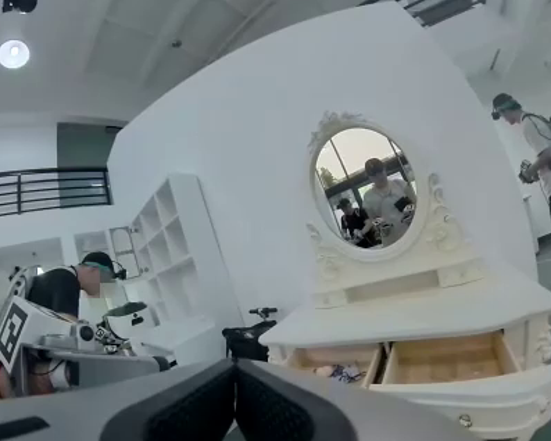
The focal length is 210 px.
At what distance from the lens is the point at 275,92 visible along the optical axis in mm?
1176

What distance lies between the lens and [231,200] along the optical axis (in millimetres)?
1437

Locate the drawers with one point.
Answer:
(467, 395)

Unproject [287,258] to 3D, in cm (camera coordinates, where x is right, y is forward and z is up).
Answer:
(7.4, 119.5, -21.7)

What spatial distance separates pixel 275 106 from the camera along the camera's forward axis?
3.889 ft

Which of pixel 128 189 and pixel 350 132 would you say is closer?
pixel 350 132

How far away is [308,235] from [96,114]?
3.947m

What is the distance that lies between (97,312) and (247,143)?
297.9 centimetres

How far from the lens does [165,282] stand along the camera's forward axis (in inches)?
67.31

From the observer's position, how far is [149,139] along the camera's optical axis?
2077 millimetres

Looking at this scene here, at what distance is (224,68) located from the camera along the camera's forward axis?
1.403 metres

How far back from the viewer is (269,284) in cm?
127.4

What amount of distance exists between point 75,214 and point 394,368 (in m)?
3.942

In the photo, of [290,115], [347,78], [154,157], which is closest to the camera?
[347,78]

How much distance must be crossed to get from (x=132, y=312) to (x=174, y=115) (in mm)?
2323

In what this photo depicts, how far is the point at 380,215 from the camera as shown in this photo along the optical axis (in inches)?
36.73

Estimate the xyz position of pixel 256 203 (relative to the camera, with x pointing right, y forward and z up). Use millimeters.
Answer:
(-119, 1318, 110)

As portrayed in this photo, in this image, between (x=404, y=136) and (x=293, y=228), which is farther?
(x=293, y=228)
